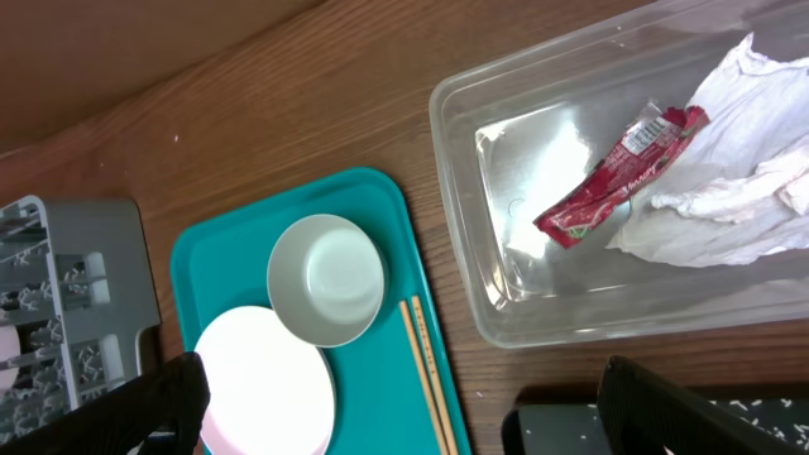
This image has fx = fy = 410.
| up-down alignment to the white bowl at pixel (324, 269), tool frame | down by 0.14 meters |
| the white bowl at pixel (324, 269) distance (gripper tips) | 0.33 meters |
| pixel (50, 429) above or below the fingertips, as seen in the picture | below |
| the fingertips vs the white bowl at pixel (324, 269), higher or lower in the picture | lower |
